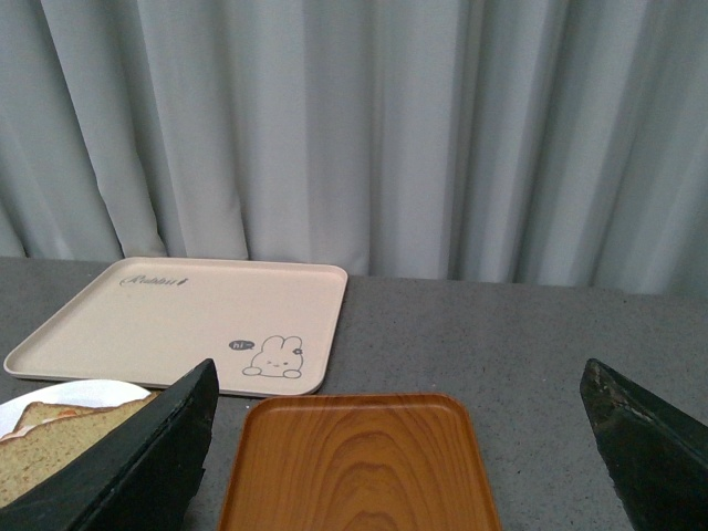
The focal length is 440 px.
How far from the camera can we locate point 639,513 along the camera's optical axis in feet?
0.269

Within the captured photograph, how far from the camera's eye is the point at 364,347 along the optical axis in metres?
0.549

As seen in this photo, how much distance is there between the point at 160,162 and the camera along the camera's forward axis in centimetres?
64.1

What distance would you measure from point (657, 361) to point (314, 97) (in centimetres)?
52.7

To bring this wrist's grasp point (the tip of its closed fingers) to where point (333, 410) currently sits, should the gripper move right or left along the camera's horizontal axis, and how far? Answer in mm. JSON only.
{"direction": "left", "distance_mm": 30}

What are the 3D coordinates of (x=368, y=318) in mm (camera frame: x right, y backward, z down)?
(20, -605, 65)

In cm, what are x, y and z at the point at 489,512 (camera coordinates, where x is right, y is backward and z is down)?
(11.1, -35.9, 19.9)

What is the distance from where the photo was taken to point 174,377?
50.5 centimetres

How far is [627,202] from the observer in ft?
2.096

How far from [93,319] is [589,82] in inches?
28.42

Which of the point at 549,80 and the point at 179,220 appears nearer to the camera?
the point at 549,80

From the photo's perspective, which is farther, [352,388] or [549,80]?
[549,80]

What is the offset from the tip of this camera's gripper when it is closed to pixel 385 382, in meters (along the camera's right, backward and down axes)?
(0.027, -0.397, 0.103)

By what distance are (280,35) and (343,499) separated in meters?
0.504

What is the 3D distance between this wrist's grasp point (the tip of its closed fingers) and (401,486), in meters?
0.331

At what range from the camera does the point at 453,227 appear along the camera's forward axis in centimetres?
68.4

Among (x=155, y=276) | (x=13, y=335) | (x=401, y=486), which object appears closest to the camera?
(x=401, y=486)

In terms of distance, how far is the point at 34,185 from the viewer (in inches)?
26.95

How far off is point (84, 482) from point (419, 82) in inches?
22.38

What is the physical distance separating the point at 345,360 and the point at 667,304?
1.548 ft

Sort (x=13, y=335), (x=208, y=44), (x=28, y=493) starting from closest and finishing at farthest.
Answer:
(x=28, y=493)
(x=208, y=44)
(x=13, y=335)

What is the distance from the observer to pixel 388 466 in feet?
1.319

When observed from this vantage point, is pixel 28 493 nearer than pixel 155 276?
Yes

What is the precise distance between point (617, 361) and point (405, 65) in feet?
1.452

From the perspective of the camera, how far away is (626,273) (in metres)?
0.673

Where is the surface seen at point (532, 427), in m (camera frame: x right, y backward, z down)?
(0.179, -0.440, 0.158)

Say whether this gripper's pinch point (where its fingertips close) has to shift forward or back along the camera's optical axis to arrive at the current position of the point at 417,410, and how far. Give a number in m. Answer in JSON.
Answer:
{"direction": "forward", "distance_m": 0.355}
